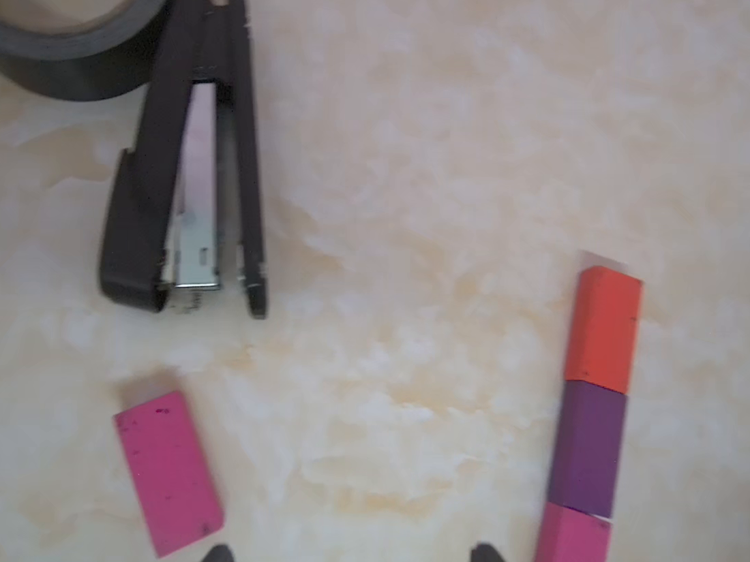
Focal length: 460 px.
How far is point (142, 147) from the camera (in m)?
0.20
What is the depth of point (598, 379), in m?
0.24
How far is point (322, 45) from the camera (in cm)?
25.7
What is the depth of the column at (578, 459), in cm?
23.3
